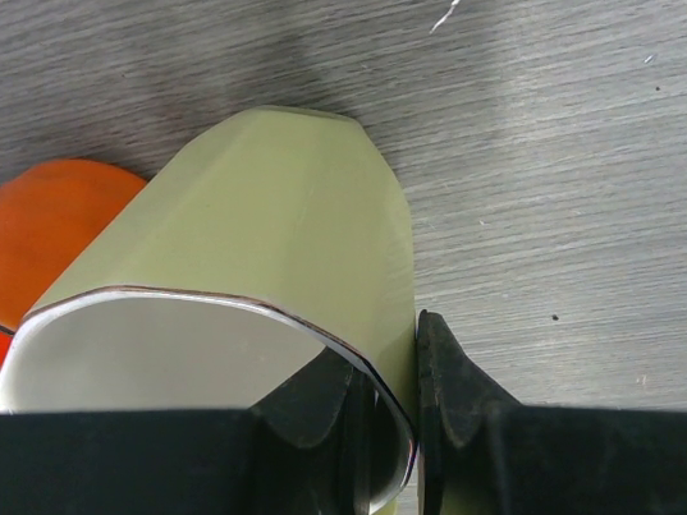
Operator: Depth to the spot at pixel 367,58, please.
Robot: 17.5 centimetres.
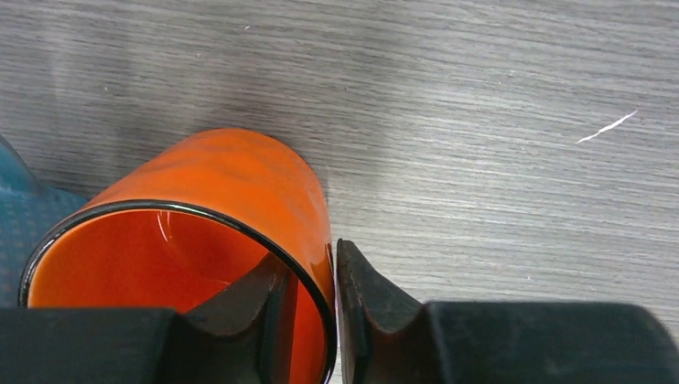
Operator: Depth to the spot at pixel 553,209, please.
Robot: 19.1 centimetres.
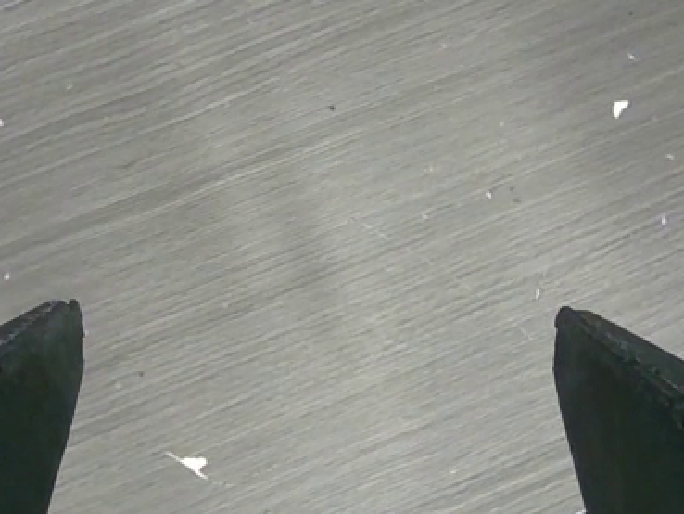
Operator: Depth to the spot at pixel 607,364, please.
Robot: 12.2 centimetres.
